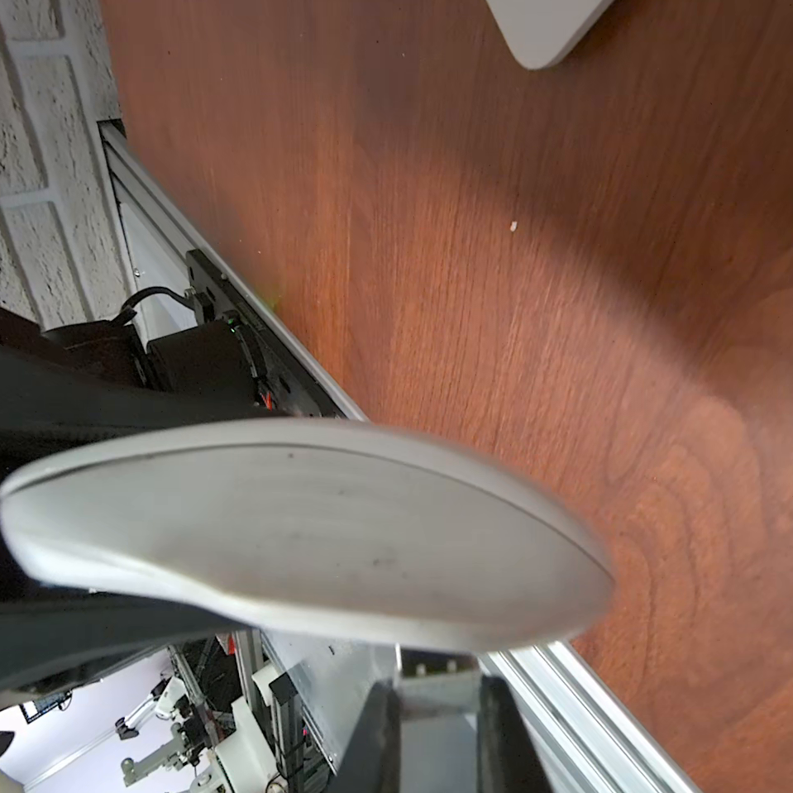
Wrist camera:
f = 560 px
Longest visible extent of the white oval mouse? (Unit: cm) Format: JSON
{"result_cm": 10.0}
